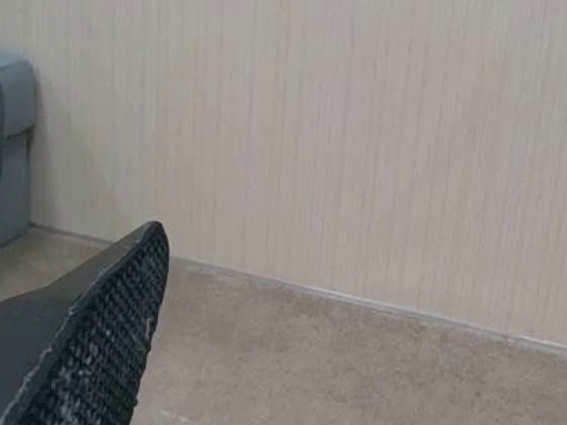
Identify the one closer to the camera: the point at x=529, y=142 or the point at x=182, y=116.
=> The point at x=529, y=142
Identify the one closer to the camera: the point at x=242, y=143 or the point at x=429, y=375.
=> The point at x=429, y=375
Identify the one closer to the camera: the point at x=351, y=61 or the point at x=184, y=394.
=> The point at x=184, y=394
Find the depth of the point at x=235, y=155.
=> 1.37 metres
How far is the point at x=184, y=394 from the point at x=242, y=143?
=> 0.44 metres
